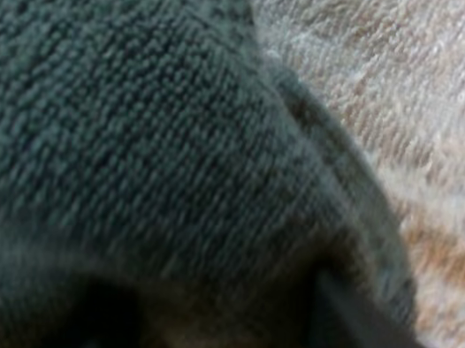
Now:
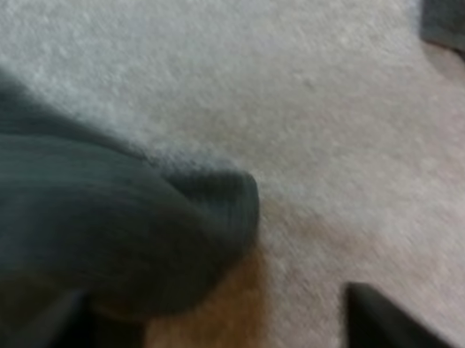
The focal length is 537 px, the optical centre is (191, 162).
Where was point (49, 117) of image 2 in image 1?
out of view
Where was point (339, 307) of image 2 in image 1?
out of view
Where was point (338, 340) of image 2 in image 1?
out of view
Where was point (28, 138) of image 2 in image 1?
out of view
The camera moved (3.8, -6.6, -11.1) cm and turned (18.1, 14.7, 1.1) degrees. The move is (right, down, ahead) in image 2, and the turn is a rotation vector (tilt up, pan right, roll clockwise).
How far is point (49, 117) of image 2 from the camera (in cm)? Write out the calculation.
Same point in image 1: out of view, so can't triangulate
Estimated depth ≈ 28.1 cm
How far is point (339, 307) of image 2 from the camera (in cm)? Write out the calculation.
Same point in image 1: out of view, so can't triangulate
Estimated depth ≈ 29.1 cm
